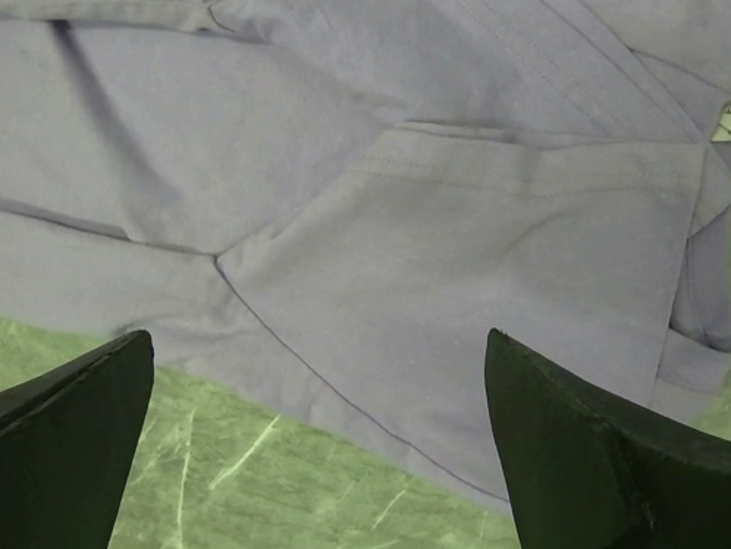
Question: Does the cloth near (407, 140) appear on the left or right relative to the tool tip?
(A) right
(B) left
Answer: A

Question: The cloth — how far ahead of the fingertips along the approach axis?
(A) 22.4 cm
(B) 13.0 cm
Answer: B

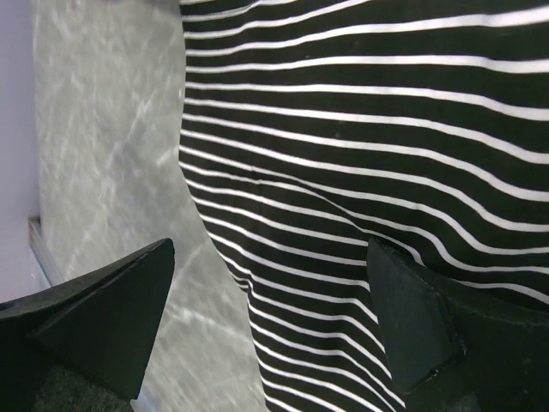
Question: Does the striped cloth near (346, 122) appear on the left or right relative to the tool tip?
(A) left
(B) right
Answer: B

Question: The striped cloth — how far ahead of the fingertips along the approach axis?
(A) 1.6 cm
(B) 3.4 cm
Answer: B

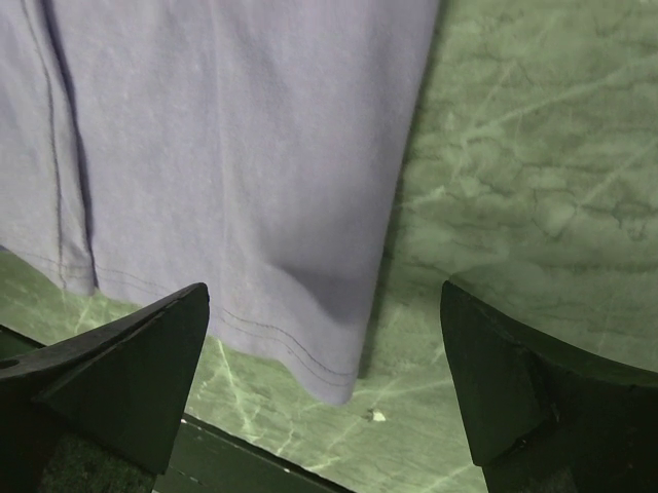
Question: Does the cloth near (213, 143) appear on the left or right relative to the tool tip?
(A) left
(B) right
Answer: A

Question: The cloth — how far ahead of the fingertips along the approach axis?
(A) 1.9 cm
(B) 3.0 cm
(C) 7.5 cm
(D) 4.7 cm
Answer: D

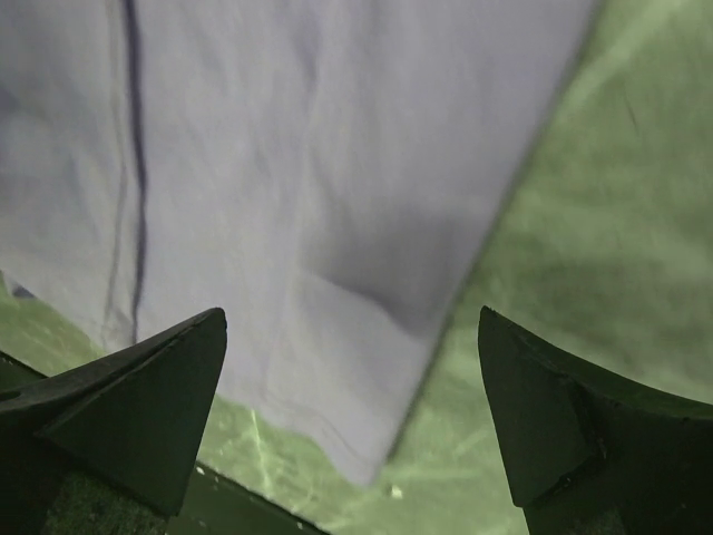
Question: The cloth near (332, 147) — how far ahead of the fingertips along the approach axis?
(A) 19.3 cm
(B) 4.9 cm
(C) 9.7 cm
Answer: B

